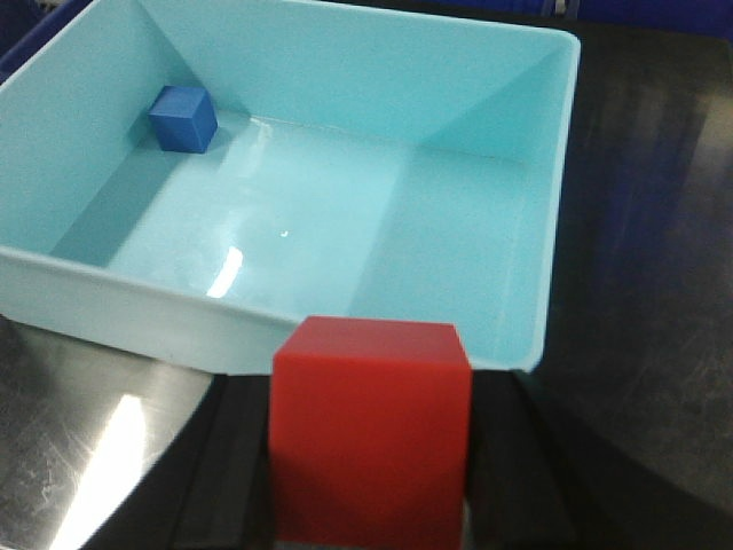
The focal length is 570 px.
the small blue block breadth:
49 mm
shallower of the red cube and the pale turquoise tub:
the red cube
